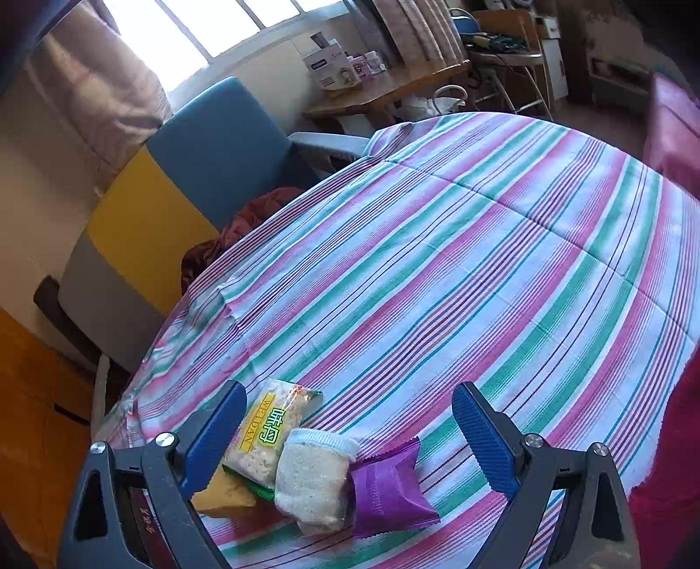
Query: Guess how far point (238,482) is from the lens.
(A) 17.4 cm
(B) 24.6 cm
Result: (A)
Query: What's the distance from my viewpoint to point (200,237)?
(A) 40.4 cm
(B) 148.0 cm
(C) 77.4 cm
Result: (C)
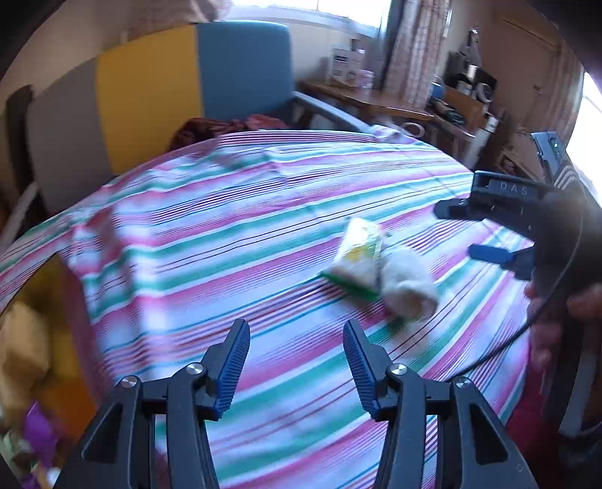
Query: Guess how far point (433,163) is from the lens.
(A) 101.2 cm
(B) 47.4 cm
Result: (B)
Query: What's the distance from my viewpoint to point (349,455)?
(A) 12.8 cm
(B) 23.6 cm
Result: (A)
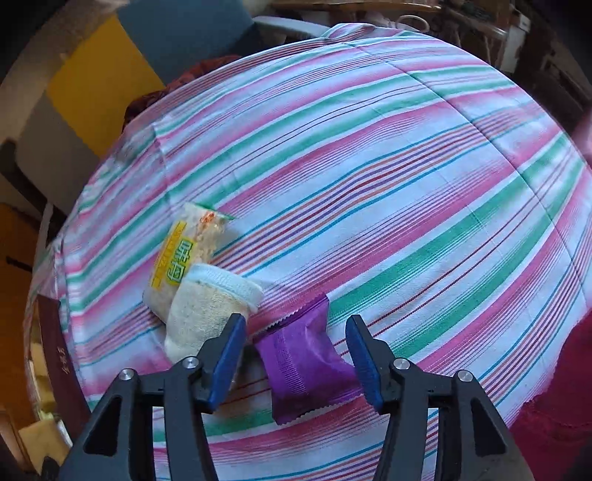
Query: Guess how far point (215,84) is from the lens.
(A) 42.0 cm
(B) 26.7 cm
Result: (B)
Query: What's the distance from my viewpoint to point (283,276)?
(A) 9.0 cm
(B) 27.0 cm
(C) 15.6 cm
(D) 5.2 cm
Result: (C)
